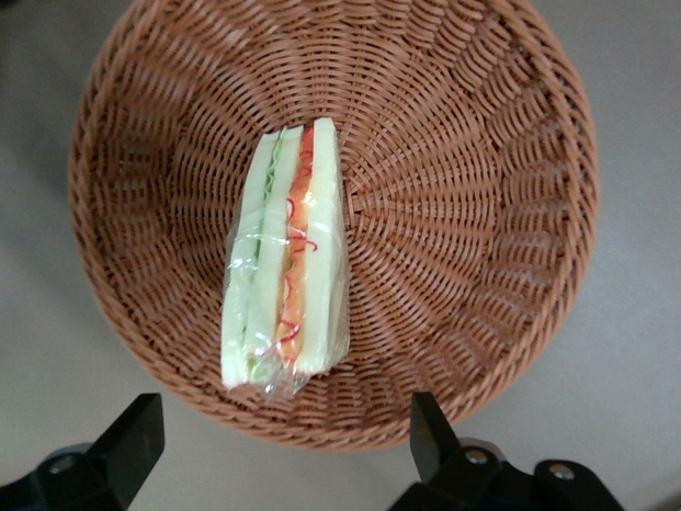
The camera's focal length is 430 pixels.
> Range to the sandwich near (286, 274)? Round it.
around 20 centimeters
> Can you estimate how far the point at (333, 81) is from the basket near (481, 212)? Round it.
around 12 centimeters
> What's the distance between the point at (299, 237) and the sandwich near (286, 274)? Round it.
around 2 centimeters
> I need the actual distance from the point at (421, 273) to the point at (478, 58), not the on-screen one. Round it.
around 13 centimeters
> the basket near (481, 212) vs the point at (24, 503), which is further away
the basket near (481, 212)
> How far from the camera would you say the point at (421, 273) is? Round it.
around 27 centimeters
